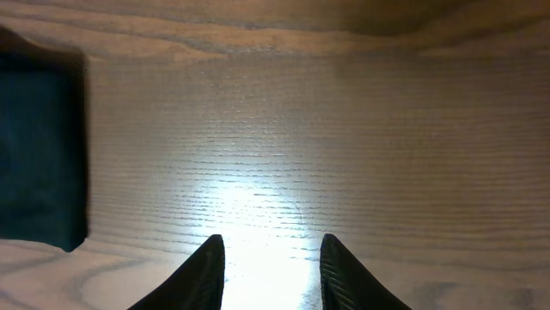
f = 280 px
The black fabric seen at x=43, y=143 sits 10 in from the gripper's fingertips.
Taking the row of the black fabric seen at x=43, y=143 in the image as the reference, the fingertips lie below it.
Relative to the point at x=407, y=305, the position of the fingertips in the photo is higher.
